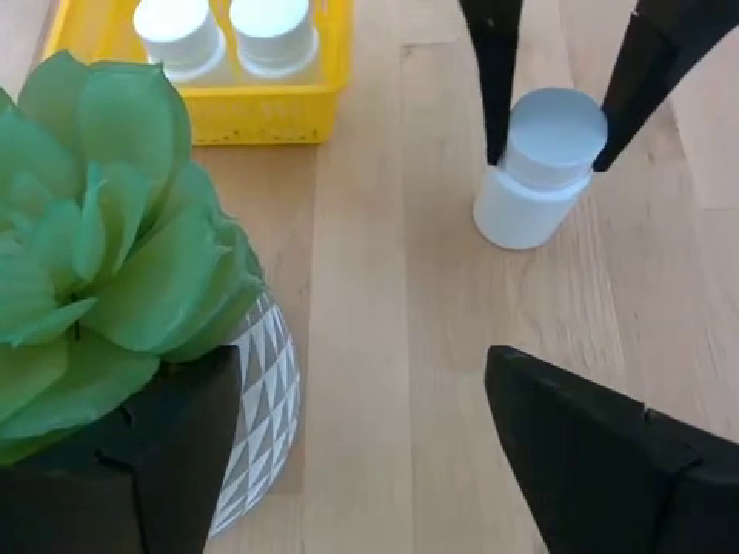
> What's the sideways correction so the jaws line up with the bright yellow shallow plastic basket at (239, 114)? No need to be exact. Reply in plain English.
Lining my fingers up with the bright yellow shallow plastic basket at (239, 114) takes a sideways move of 47mm to the left.
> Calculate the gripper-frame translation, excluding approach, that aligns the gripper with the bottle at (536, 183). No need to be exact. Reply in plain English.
Lining up the fingers on the bottle at (536, 183) means moving them 76mm to the right and 23mm up.
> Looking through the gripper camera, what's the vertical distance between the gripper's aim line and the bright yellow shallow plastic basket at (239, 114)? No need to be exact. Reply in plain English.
In the tool frame, the up-or-down offset from the tool line to the bright yellow shallow plastic basket at (239, 114) is 46mm up.
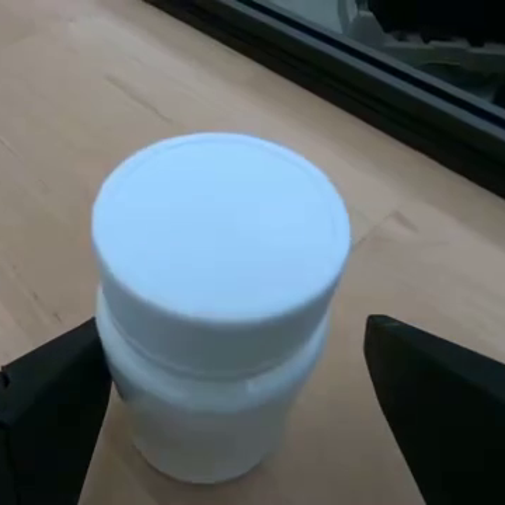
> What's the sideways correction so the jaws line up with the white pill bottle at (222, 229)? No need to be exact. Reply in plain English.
Lining my fingers up with the white pill bottle at (222, 229) takes a sideways move of 7mm to the left.
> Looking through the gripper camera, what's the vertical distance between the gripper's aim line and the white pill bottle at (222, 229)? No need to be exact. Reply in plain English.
In the tool frame, the up-or-down offset from the tool line to the white pill bottle at (222, 229) is 37mm up.
